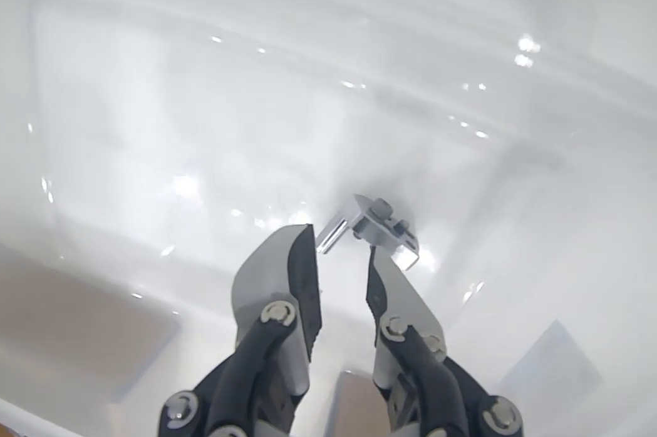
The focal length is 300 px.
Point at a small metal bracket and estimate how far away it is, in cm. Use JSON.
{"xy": [378, 229], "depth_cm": 13.1}
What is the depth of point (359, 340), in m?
0.191
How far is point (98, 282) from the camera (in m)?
0.199
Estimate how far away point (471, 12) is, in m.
0.105
